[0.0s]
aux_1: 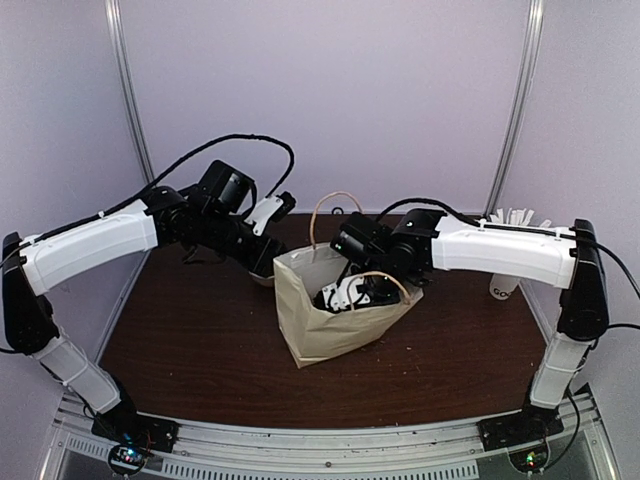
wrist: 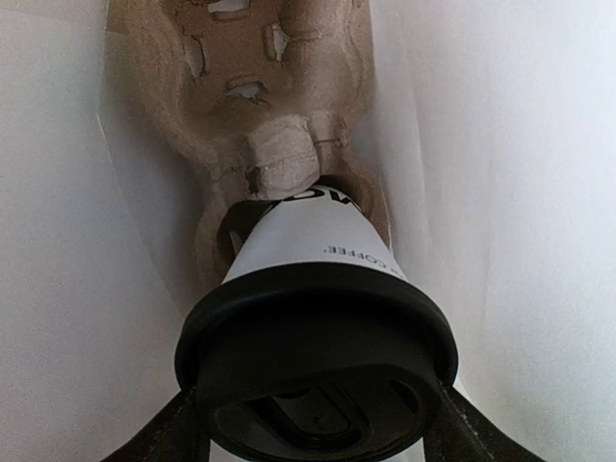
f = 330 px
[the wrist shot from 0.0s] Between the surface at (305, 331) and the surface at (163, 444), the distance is 0.045 metres.
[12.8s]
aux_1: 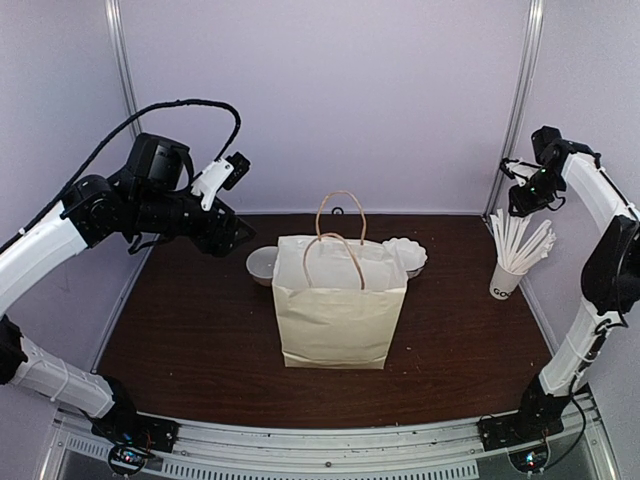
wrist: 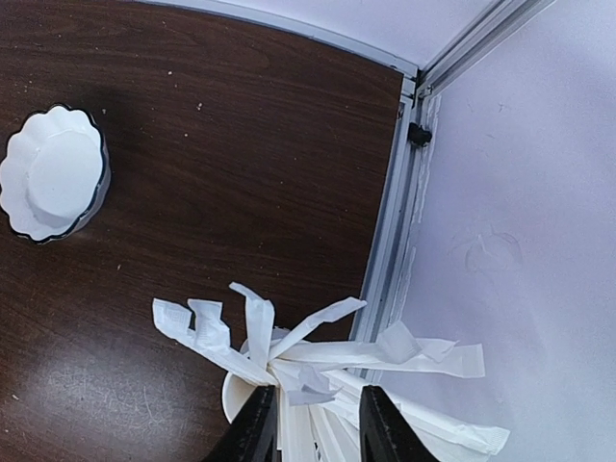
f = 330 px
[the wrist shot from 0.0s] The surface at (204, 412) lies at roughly 0.068 metres from the camera.
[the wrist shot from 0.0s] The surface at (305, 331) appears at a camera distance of 0.070 metres.
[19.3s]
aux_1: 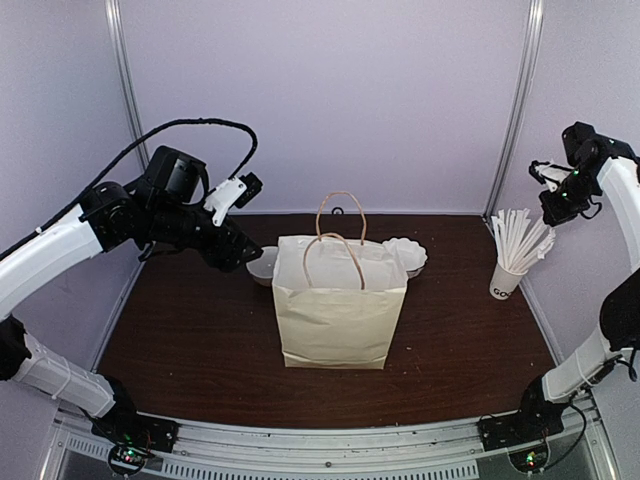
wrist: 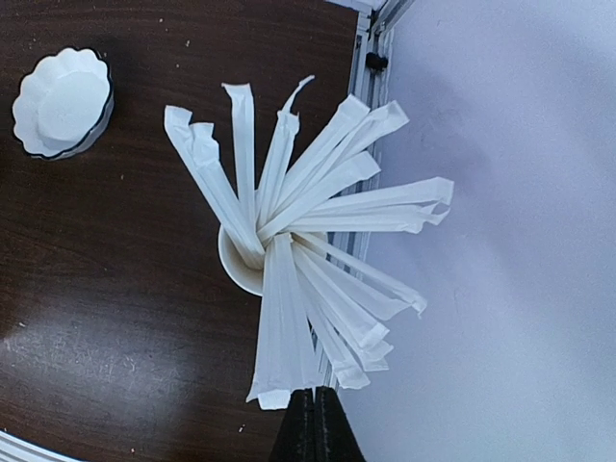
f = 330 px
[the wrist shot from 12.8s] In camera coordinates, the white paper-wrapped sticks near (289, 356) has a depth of 0.143 metres.
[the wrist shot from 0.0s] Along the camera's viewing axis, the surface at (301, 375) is 0.062 metres out.
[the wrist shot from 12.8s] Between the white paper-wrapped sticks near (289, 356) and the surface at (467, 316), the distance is 0.189 metres.
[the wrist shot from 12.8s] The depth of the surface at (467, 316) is 0.260 metres.
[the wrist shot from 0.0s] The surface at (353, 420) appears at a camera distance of 0.076 metres.
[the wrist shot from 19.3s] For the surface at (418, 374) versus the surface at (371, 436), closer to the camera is the surface at (418, 374).
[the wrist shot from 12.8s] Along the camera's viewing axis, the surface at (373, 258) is 0.347 metres out.
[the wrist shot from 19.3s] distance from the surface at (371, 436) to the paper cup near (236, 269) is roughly 0.242 metres
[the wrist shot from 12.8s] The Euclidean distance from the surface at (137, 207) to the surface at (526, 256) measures 0.353 metres.
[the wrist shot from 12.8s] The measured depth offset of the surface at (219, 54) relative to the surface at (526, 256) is 0.119 metres.
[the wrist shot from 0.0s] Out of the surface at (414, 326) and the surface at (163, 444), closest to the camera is the surface at (163, 444).
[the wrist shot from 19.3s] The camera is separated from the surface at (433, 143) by 0.316 metres.
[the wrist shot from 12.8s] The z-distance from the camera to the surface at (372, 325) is 0.346 metres.
